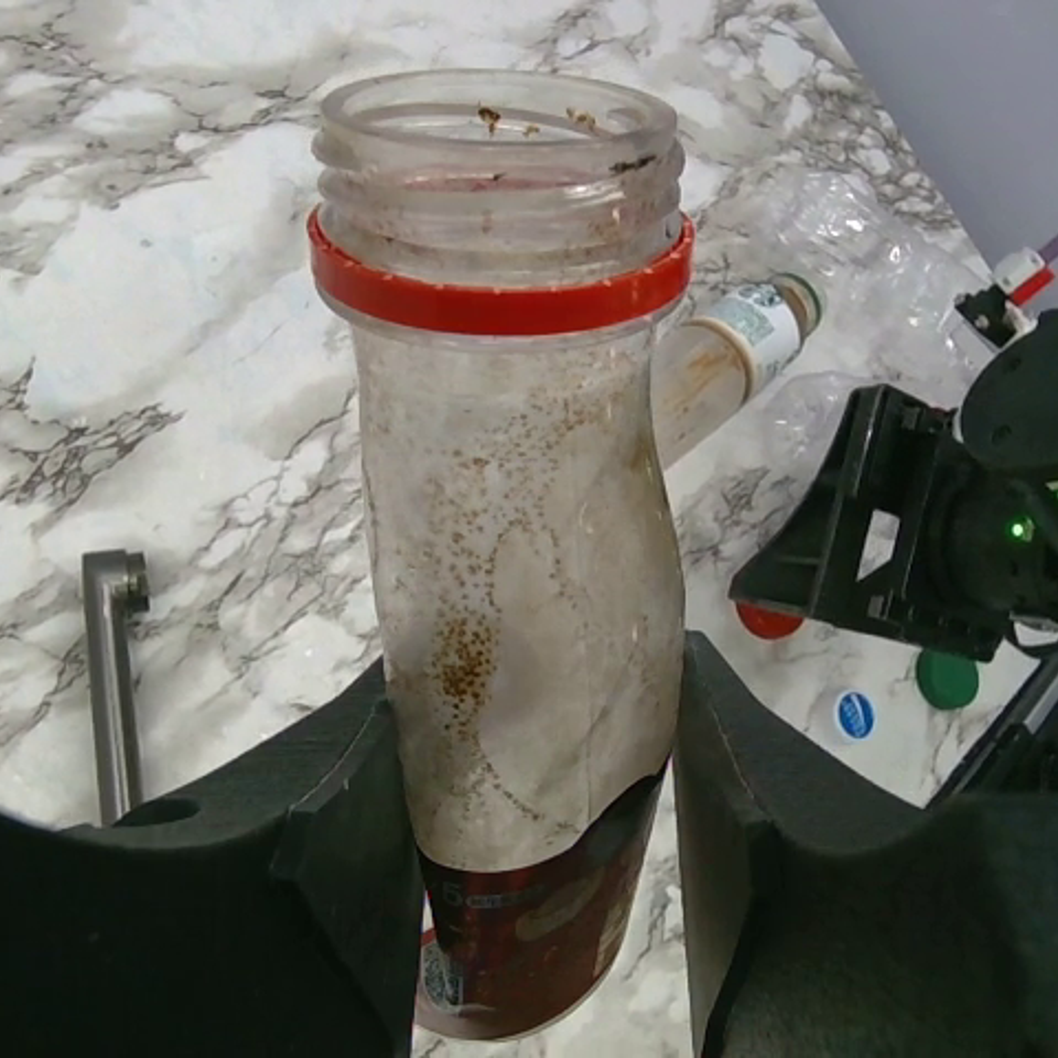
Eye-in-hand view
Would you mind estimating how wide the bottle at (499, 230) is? 4 centimeters.
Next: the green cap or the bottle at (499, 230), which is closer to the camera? The bottle.
